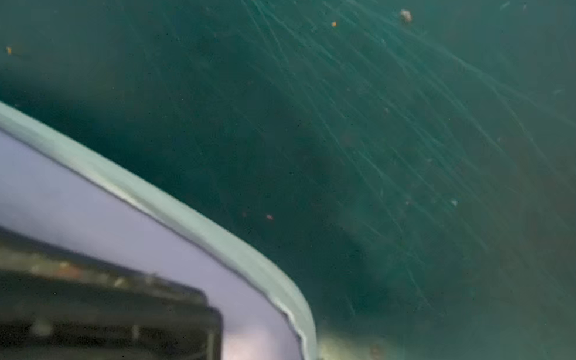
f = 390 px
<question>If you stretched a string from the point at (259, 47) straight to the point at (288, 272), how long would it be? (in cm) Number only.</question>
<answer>6.6</answer>
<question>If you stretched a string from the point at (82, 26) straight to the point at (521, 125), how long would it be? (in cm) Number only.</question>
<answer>13.9</answer>
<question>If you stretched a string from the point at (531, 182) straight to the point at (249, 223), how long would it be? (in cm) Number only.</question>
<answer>8.7</answer>
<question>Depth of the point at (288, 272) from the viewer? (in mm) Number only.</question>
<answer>126</answer>
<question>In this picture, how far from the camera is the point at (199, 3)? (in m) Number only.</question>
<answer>0.127</answer>
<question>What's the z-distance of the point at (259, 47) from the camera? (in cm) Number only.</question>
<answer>12.5</answer>
